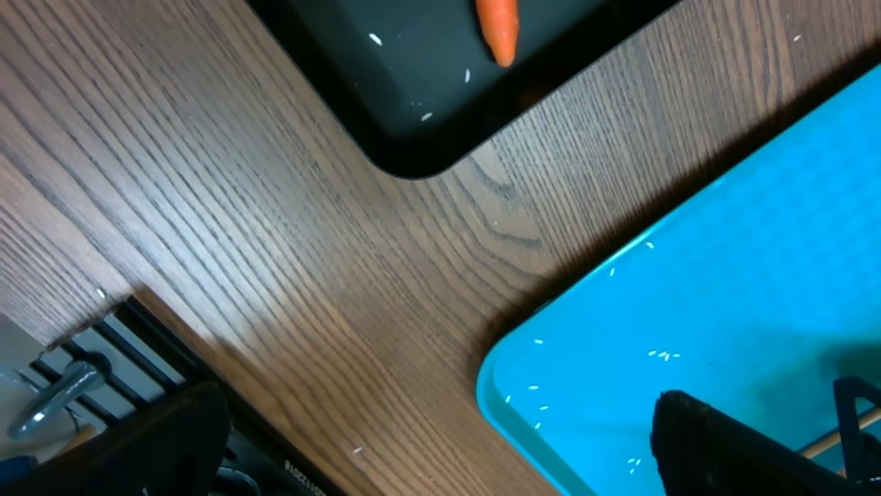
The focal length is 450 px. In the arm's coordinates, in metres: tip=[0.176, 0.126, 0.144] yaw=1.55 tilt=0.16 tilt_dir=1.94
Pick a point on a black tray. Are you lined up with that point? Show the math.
Black tray: at (390, 83)
Where the gripper would land: (397, 200)
Offset right in the image ≈ -0.002 m
Offset up in the image ≈ 0.059 m
Image right, in the arm's axes = (cos(yaw), sin(yaw)) = (cos(1.55), sin(1.55)) = (0.021, 1.000)
Image up, in the arm's axes = (-sin(yaw), cos(yaw)) = (-1.000, 0.021)
Move = offset right × image right + offset up × image up = -0.002 × (0.021, 1.000) + 0.059 × (-1.000, 0.021) = (-0.059, -0.001) m
Target = tip + move = (0.176, 0.126) + (-0.059, -0.001) = (0.117, 0.125) m
Length of the move = √((-0.059)² + (-0.001)²) = 0.059 m
Lined up (within 0.02 m)? 0.059 ≥ 0.02, so no
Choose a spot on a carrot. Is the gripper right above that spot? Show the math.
Carrot: at (503, 22)
Where the gripper would land: (397, 200)
Offset right in the image ≈ 0.046 m
Offset up in the image ≈ 0.084 m
Image right, in the arm's axes = (cos(yaw), sin(yaw)) = (cos(1.55), sin(1.55)) = (0.021, 1.000)
Image up, in the arm's axes = (-sin(yaw), cos(yaw)) = (-1.000, 0.021)
Move = offset right × image right + offset up × image up = 0.046 × (0.021, 1.000) + 0.084 × (-1.000, 0.021) = (-0.083, 0.048) m
Target = tip + move = (0.176, 0.126) + (-0.083, 0.048) = (0.093, 0.174) m
Length of the move = √((-0.083)² + 0.048²) = 0.096 m
Lined up (within 0.02 m)? 0.096 ≥ 0.02, so no
